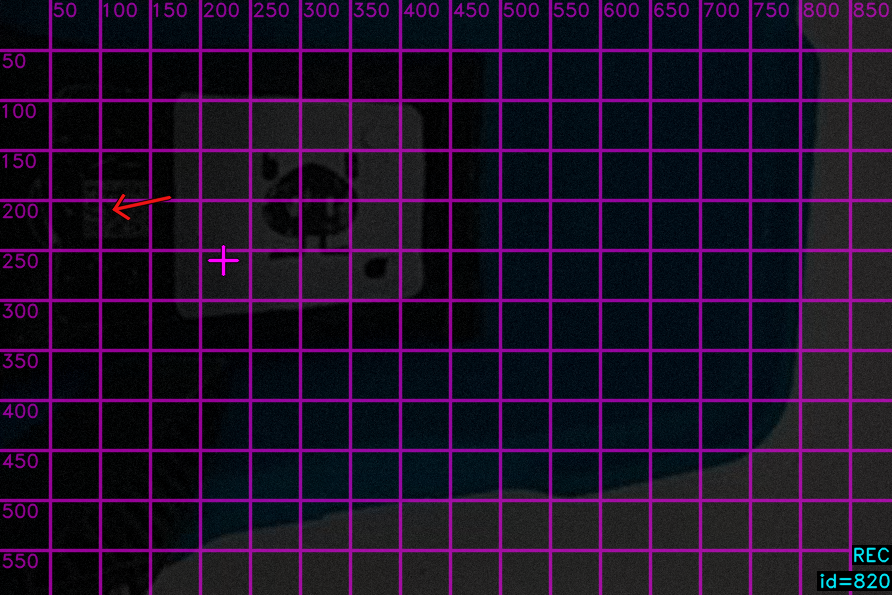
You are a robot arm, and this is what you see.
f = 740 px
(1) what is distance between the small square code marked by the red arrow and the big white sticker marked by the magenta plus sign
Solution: 27 millimeters
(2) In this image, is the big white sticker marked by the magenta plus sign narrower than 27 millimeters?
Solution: nope
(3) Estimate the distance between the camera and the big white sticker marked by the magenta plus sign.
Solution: About 184 millimeters from the camera.
